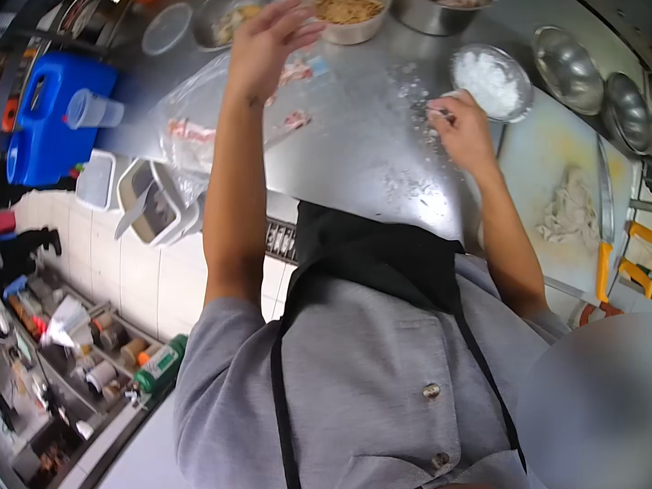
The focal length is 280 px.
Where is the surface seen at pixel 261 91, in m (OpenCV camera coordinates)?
(-0.074, -0.170, 0.272)

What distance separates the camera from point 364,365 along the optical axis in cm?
19.1

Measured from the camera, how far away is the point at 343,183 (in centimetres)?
46.8

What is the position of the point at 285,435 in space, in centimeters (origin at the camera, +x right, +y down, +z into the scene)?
(-3.1, 13.1, 16.0)

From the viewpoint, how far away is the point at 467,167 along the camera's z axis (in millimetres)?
325

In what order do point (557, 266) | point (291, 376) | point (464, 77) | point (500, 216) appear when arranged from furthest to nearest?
1. point (557, 266)
2. point (464, 77)
3. point (500, 216)
4. point (291, 376)

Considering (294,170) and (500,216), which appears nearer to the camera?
(500,216)

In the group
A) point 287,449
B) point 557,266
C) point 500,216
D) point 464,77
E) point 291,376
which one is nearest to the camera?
point 287,449

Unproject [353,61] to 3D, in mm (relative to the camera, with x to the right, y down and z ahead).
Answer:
(42, -327, 418)

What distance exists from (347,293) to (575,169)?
1.666 ft

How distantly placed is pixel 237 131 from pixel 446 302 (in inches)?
10.78

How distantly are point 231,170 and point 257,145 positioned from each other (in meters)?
0.04

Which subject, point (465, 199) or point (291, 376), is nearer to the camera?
point (291, 376)

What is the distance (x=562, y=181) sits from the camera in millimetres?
377

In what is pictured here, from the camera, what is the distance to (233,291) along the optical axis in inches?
12.24

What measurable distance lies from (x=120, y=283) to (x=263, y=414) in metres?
2.05

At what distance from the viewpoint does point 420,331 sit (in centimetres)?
20.2

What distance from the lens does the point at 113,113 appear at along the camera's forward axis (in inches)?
19.24

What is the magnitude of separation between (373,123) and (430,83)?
135 mm

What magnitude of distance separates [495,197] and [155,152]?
625 millimetres

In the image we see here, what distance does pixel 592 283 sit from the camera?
15.98 inches

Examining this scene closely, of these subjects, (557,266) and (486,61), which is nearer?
(486,61)

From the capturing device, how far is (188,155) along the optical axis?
18.94 inches
